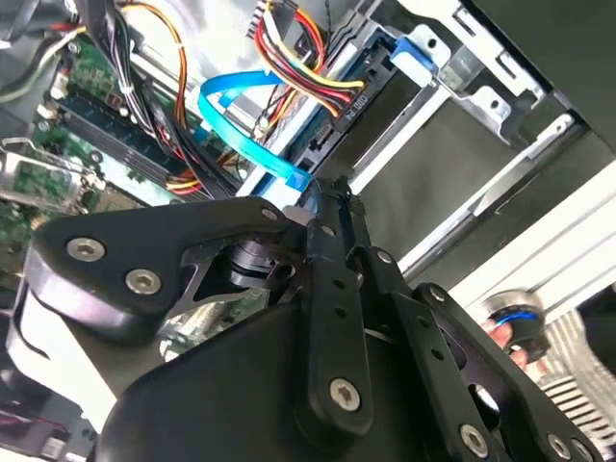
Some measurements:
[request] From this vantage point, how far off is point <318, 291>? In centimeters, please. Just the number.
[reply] 8.4
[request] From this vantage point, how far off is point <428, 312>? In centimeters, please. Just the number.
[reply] 9.7
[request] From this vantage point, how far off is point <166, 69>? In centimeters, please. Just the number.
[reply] 29.0
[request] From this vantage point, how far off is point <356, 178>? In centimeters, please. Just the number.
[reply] 17.3
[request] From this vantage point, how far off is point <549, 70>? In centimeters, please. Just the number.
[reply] 12.8
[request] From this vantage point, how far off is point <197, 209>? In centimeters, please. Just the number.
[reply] 9.6
